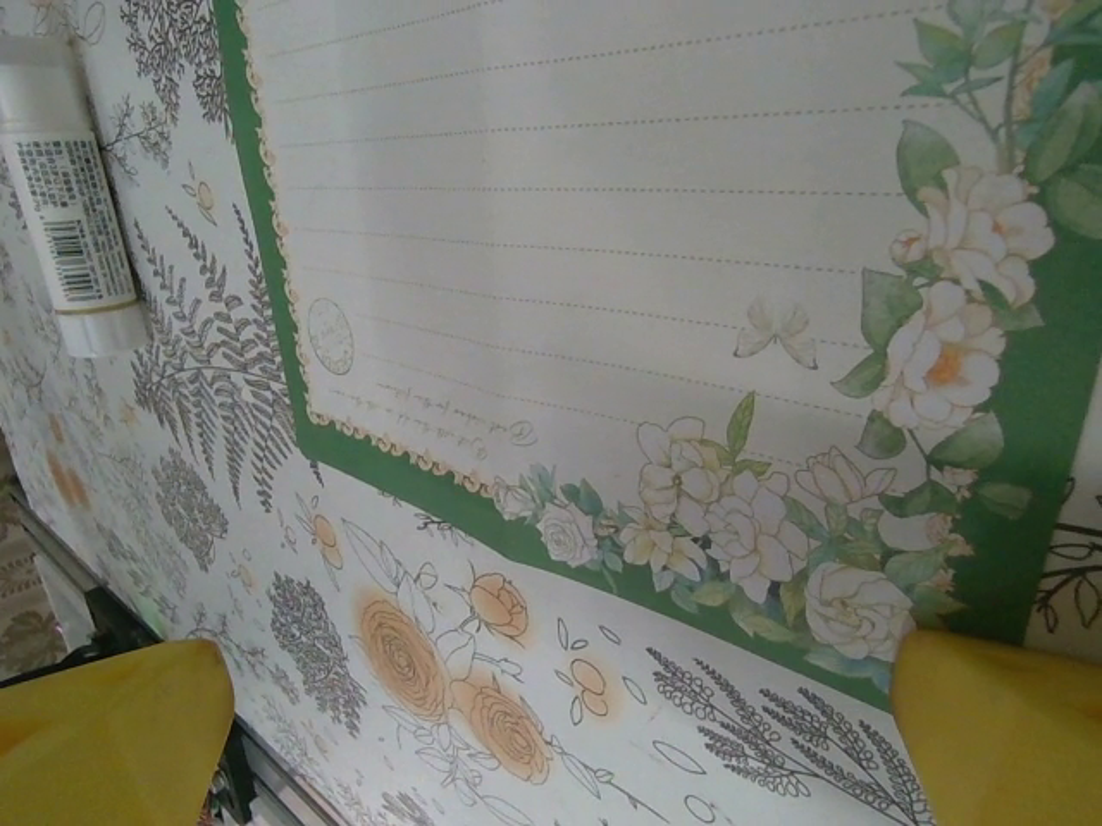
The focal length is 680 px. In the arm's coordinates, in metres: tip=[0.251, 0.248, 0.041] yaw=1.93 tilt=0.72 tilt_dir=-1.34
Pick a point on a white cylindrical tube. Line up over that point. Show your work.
White cylindrical tube: at (66, 181)
Spot straight below the gripper: (678, 574)
Gap right in the image ≈ -0.212 m
Gap up in the image ≈ 0.065 m
Image right, in the arm's axes = (cos(yaw), sin(yaw)) = (cos(1.93), sin(1.93)) = (-0.352, 0.936)
Image up, in the arm's axes = (-sin(yaw), cos(yaw)) = (-0.936, -0.352)
Move = gap right × image right + gap up × image up = -0.212 × (-0.352, 0.936) + 0.065 × (-0.936, -0.352) = (0.014, -0.221) m
Target = tip + move = (0.251, 0.248) + (0.014, -0.221) = (0.265, 0.027) m
Distance to move = √(0.014² + (-0.221)²) = 0.221 m
Lined up already (within 0.02 m)? 0.221 ≥ 0.02, so no
